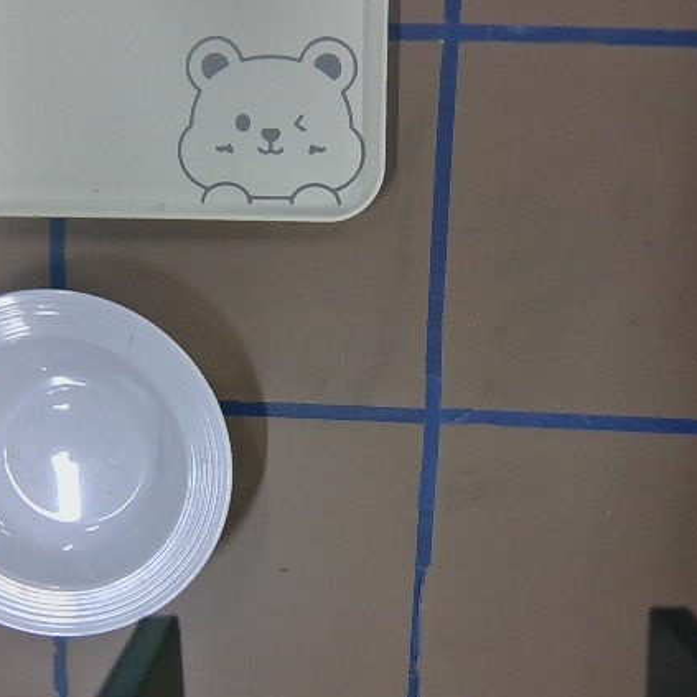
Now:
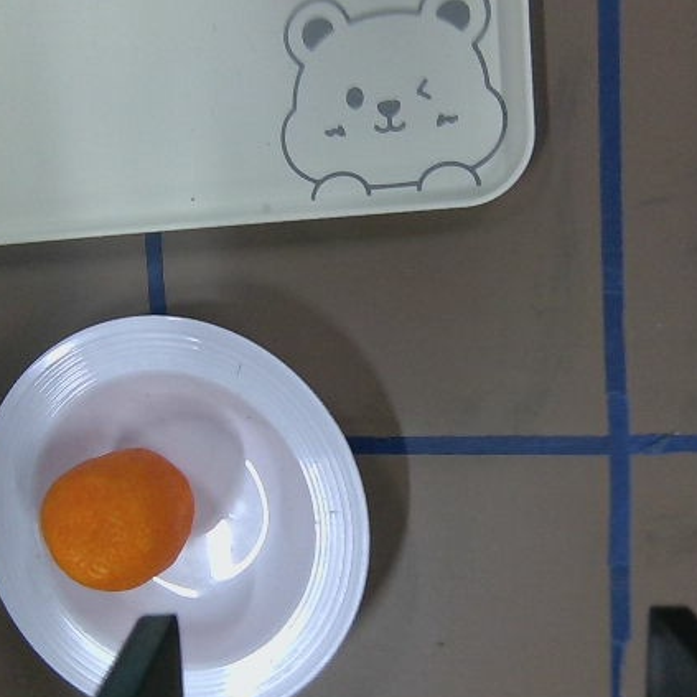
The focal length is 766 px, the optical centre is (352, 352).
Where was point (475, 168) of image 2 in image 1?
[337, 191]
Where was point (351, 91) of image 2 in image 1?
[240, 117]
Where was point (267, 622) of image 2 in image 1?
[141, 551]
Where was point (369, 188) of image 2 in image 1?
[250, 198]
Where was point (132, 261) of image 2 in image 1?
[37, 241]
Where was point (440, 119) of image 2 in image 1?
[312, 149]
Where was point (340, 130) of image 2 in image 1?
[228, 148]
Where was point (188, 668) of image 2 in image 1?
[69, 590]
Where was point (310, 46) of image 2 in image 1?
[207, 76]
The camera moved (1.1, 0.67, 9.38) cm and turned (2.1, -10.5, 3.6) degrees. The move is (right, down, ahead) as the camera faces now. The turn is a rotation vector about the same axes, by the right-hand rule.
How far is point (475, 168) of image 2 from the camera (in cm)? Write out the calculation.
In image 1: (337, 191)
Lens distortion: small
With the camera's turn undone = (337, 191) rotated by (-2.1, 10.5, -3.6) degrees = (469, 215)
Parallax in y = 215 - 168 = 47 px
Pixels from centre = 215 - 352 = -137 px
Depth = (focal length · move down - pixels from centre · move ahead) / parallax = (766 · 0.67 - (-137) · 9.38) / 47 = (513.22 - (-1285.06)) / 47 = 1798.28 / 47 = 38.3 cm
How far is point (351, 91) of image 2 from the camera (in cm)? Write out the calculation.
In image 1: (240, 117)
Lens distortion: small
With the camera's turn undone = (240, 117) rotated by (-2.1, 10.5, -3.6) degrees = (368, 153)
Parallax in y = 153 - 91 = 62 px
Pixels from centre = 153 - 352 = -199 px
Depth = (focal length · move down - pixels from centre · move ahead) / parallax = (766 · 0.67 - (-199) · 9.38) / 62 = (513.22 - (-1866.62)) / 62 = 2379.84 / 62 = 38.4 cm
